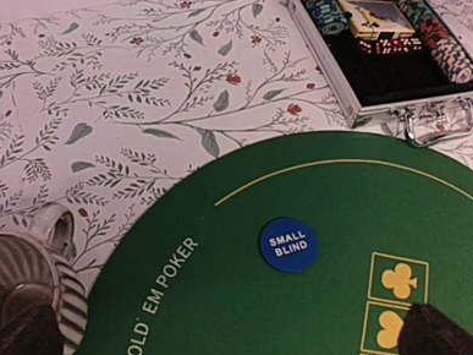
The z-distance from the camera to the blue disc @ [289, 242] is 0.334 m.
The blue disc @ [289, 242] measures 0.049 m across.
